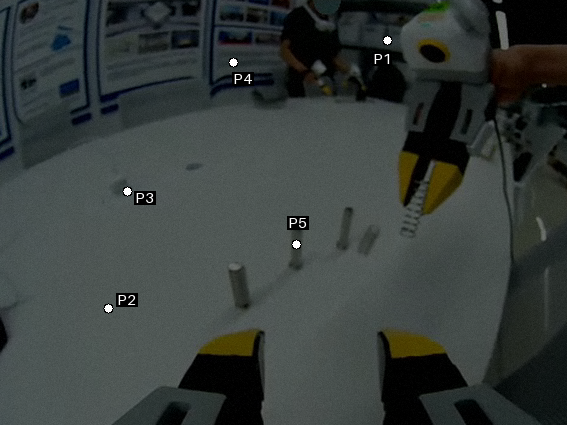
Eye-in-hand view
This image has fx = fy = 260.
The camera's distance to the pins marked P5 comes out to 0.3 m.
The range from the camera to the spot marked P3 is 0.4 m.
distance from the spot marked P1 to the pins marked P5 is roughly 2.6 m
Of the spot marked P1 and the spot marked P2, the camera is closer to the spot marked P2.
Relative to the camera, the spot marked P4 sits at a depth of 2.1 m.
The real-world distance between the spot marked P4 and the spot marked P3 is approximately 2.2 m.
